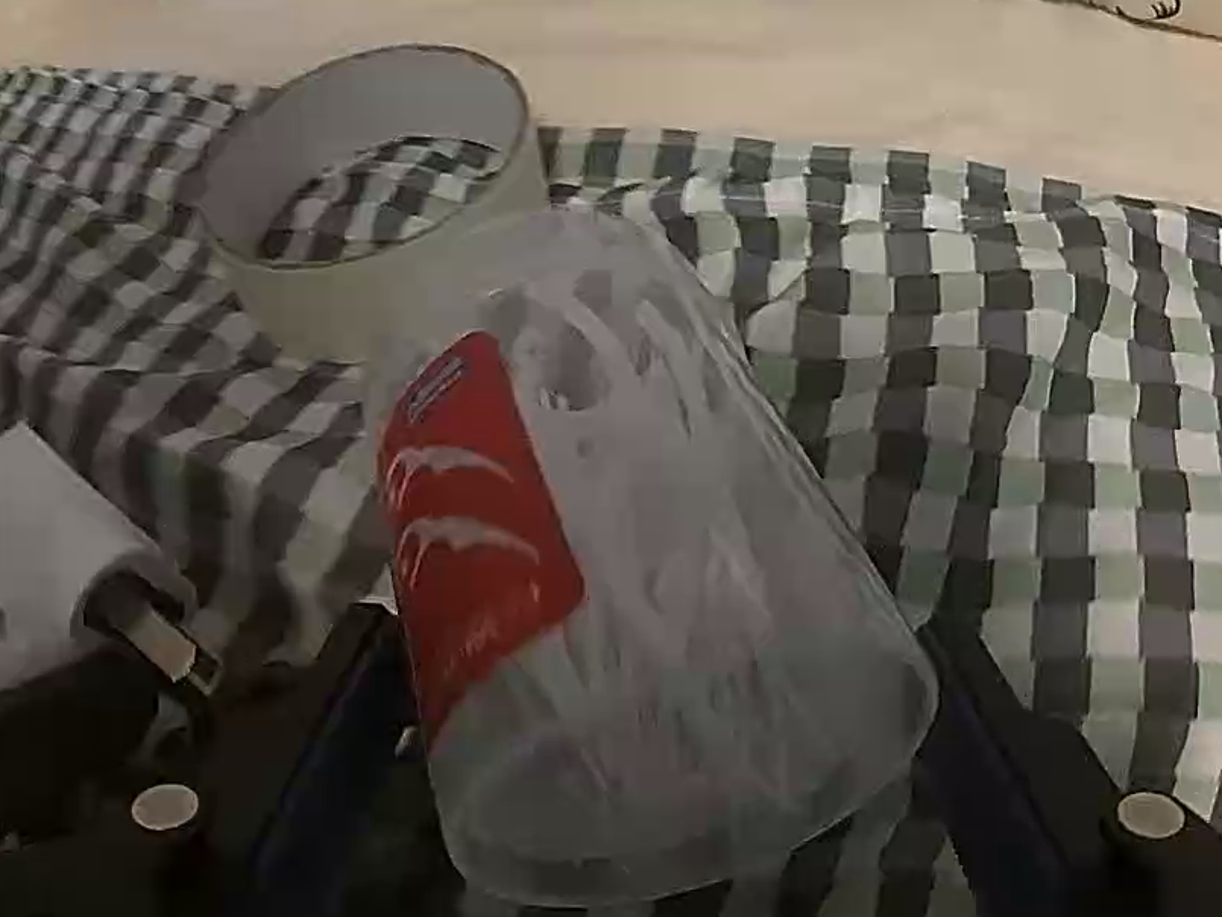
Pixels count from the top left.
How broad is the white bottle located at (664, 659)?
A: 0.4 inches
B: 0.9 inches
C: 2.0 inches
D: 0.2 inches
C
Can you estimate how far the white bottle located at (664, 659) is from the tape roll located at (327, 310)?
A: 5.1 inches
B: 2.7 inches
A
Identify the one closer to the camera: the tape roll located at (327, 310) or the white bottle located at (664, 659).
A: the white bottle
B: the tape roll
A
